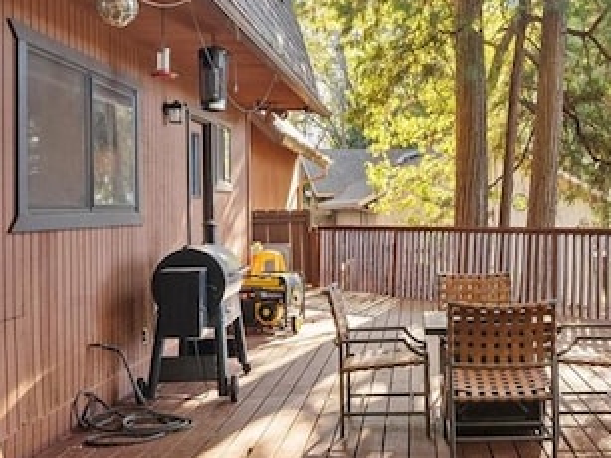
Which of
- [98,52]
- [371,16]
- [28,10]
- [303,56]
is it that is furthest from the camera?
[371,16]

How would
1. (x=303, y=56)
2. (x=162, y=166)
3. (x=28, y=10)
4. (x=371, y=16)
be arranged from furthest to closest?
(x=371, y=16) → (x=303, y=56) → (x=162, y=166) → (x=28, y=10)

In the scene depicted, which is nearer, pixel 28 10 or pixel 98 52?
pixel 28 10

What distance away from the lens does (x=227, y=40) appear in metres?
5.94

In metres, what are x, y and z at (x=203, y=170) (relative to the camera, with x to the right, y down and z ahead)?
(-1.02, -0.61, 8.19)

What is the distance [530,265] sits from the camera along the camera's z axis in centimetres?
971

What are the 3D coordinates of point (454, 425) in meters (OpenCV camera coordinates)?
(0.78, 1.02, 4.04)

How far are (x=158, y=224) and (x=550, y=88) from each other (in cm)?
638

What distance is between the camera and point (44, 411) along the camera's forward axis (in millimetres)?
4719

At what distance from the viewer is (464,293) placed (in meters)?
5.75

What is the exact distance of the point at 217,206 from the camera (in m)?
8.66

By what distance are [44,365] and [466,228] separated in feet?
23.4

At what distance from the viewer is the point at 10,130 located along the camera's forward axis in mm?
4278

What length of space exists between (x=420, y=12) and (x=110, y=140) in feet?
22.7

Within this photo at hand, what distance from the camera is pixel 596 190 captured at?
588 inches

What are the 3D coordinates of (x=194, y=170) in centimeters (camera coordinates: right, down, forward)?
(-108, -59, 793)

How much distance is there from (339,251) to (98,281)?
23.0 feet

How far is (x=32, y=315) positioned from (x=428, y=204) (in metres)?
15.5

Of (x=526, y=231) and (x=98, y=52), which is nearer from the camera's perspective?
(x=98, y=52)

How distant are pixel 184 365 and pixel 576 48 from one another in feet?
31.0

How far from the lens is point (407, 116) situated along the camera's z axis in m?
15.2

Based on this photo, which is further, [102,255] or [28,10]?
[102,255]

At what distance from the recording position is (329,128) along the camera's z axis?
115 feet
